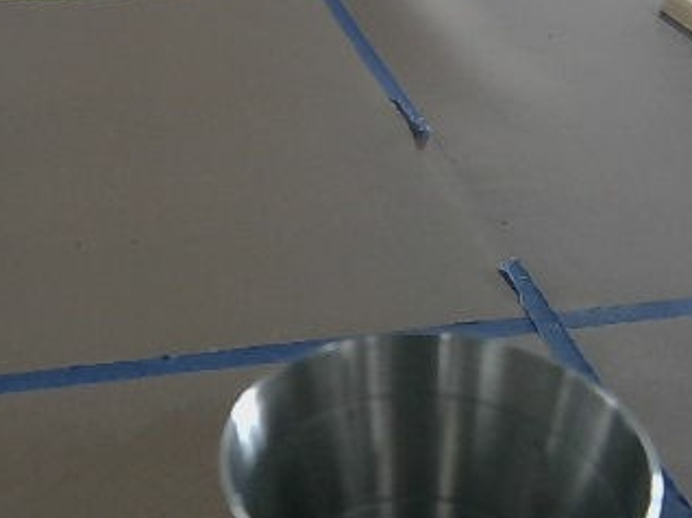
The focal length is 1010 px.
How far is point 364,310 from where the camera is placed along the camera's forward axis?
0.369m

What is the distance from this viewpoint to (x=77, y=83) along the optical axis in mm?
537

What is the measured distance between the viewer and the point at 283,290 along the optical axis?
0.377 m

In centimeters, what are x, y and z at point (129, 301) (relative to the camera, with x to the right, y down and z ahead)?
(-7.9, 1.5, 36.9)

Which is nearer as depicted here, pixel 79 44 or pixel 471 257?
pixel 471 257

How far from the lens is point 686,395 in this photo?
333 millimetres

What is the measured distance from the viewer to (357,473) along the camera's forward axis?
0.192 meters

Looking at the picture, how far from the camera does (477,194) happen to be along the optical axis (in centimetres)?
44.5

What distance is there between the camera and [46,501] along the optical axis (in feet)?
0.936

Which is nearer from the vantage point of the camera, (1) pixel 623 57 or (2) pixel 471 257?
(2) pixel 471 257

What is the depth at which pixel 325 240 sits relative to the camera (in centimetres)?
41.0

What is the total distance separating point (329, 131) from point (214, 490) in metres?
0.244

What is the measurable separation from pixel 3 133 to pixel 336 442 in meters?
0.348

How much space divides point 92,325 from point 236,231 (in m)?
0.079

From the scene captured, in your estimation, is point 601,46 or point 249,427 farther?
point 601,46

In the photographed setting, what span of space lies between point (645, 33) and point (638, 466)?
1.683ft

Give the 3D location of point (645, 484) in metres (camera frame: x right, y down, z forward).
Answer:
(0.047, 0.036, 0.162)

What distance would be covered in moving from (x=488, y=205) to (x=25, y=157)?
0.212m

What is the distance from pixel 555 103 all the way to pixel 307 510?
0.387 metres

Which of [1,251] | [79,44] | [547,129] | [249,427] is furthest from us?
[79,44]

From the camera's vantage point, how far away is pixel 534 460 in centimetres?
18.5

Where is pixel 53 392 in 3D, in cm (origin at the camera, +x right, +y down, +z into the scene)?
(-9.4, 4.3, 32.5)

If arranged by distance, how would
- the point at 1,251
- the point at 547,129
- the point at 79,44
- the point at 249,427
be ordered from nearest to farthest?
the point at 249,427, the point at 1,251, the point at 547,129, the point at 79,44
